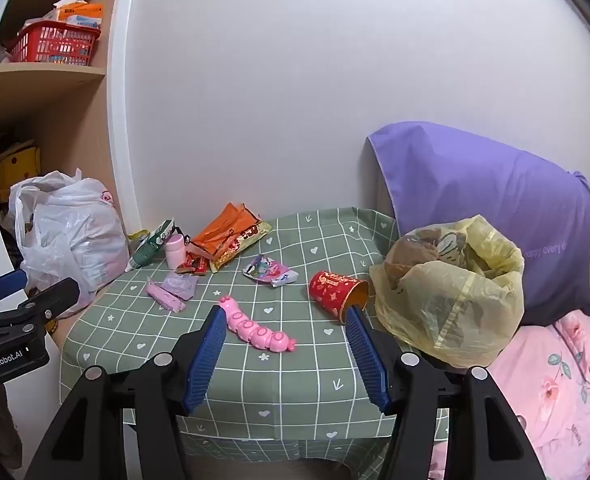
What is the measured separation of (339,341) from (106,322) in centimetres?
40.8

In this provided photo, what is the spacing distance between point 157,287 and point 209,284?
0.344 ft

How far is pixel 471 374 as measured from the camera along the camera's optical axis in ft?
0.199

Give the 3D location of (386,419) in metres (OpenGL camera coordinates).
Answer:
(0.134, -0.253, -0.276)

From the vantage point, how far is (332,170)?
567 millimetres

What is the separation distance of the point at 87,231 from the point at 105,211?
0.070 meters

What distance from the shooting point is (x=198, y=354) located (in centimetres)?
7.7

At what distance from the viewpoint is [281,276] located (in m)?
0.481

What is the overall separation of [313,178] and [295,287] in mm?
258

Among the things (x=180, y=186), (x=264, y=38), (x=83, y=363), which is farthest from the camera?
(x=180, y=186)

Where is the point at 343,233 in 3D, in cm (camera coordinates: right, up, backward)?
(10.3, 1.5, -53.6)

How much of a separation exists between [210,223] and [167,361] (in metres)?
0.535

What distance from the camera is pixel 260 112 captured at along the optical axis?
50.4 cm

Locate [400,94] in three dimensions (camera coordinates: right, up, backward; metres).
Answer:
(0.249, 0.342, -0.485)

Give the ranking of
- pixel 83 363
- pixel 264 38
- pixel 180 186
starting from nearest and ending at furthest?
pixel 83 363 < pixel 264 38 < pixel 180 186

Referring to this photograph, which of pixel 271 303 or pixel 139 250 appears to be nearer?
pixel 271 303

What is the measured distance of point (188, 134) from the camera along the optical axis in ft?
1.689

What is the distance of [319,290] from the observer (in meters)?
0.402

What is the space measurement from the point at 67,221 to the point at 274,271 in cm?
43.9

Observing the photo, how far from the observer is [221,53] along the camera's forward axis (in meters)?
0.434

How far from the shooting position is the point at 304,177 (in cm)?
57.2

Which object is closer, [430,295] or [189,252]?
[430,295]

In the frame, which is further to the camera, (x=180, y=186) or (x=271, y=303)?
(x=180, y=186)
